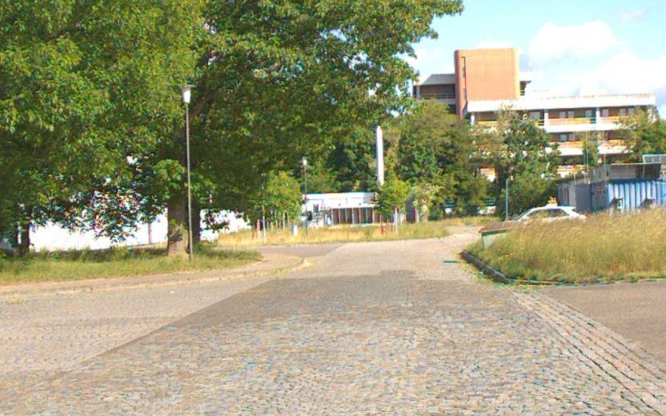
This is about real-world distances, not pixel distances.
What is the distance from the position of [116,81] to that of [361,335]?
16532 mm

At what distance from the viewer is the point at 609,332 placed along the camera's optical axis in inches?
641

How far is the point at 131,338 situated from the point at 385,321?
3779 mm

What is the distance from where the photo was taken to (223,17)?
157 ft

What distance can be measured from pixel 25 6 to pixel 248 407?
65.2 feet

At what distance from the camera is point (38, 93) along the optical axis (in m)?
34.4

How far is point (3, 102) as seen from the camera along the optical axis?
3576 centimetres

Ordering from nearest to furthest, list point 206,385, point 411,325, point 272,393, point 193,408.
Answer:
point 193,408, point 272,393, point 206,385, point 411,325

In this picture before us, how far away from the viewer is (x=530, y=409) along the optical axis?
33.2ft

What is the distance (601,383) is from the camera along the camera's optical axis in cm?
1141

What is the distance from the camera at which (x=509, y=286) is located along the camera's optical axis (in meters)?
27.9

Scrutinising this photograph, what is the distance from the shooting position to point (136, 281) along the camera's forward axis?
1388 inches

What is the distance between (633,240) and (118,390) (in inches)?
709

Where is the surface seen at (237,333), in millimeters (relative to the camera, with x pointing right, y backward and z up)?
(-1290, -17637, -1618)

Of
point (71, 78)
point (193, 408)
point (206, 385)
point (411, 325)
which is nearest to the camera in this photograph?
point (193, 408)

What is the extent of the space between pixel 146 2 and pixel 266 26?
1638 cm

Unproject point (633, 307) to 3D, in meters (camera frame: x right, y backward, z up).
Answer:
(4.66, -19.78, -1.47)

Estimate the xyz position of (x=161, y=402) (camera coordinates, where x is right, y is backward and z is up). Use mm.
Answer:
(-1492, -11362, -1617)

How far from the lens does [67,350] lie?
1627 centimetres

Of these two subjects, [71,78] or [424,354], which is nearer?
[424,354]

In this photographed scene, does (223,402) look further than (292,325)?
No

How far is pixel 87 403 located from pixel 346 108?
34362 mm

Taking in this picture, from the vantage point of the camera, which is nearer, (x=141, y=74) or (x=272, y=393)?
(x=272, y=393)
